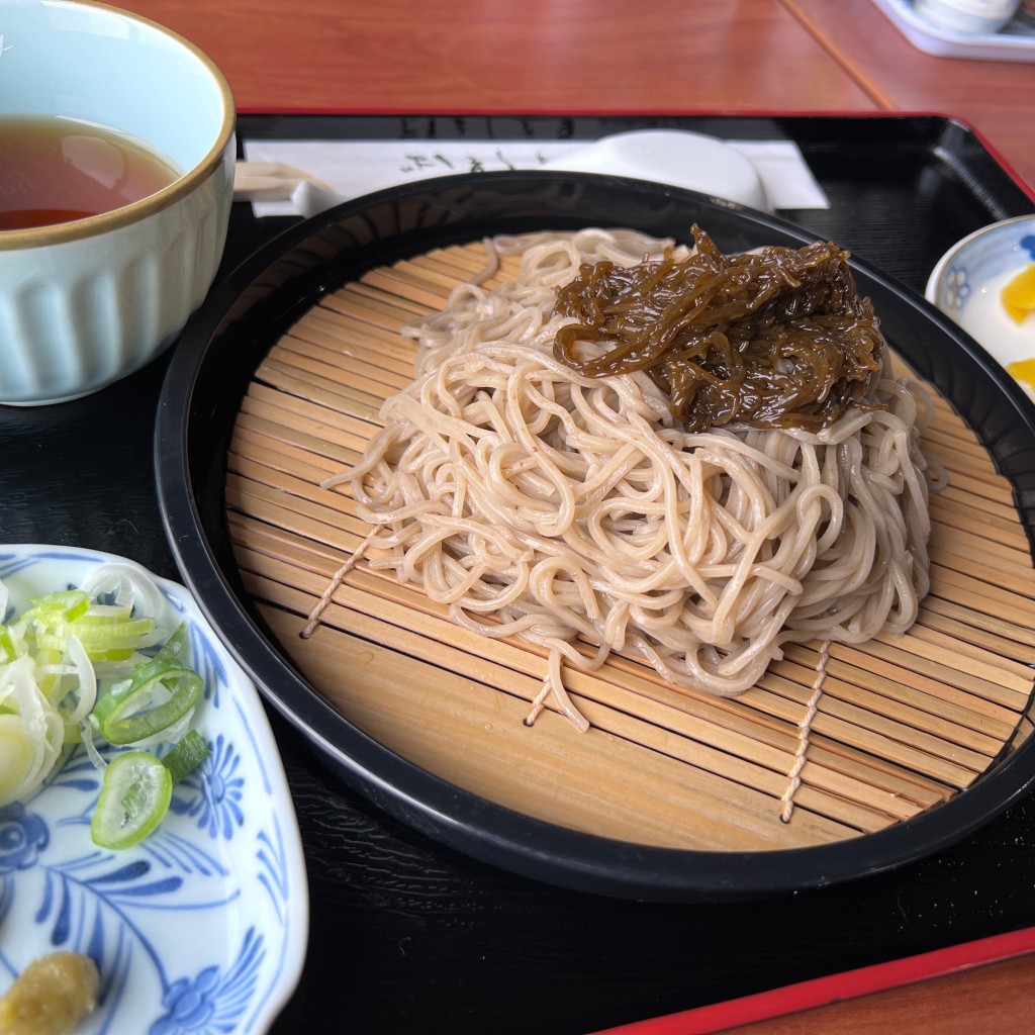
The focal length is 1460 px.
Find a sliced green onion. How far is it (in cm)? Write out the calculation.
Location: (149, 696)
Endpoints: (104, 738), (185, 641)
Span in the image = √((185 - 104)² + (738 - 641)²) = 126 px
Actual span ≈ 2.5 cm
Depth = focal length × actual span / span in the image = 1460 × 2.5 / 126 = 29.0 cm
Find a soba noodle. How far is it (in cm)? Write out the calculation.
Location: (633, 499)
Endpoints: (384, 425), (926, 586)
Span in the image = √((926 - 384)² + (586 - 425)²) = 565 px
Actual span ≈ 13.3 cm
Depth = focal length × actual span / span in the image = 1460 × 13.3 / 565 = 34.4 cm
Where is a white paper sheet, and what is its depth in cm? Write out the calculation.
Location: (488, 157)
Endpoints: (245, 157), (812, 173)
Span in the image = √((812 - 245)² + (173 - 157)²) = 567 px
Actual span ≈ 18.3 cm
Depth = focal length × actual span / span in the image = 1460 × 18.3 / 567 = 47.1 cm
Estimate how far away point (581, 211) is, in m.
0.43
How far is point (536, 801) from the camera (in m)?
0.30
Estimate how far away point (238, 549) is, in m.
0.34
